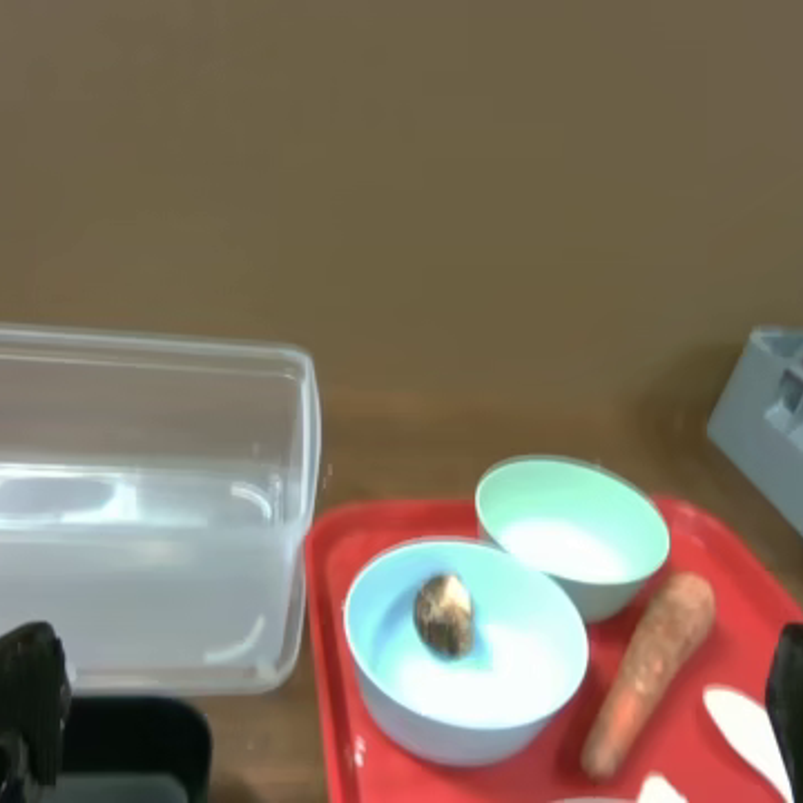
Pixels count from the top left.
If this photo were printed as a transparency, would the red tray near (750, 592) appear on the right or left when viewed face-up? -> right
With the gripper at the image centre, which of its sides is less likely to bump the black tray near (137, 737), left or right? -> right
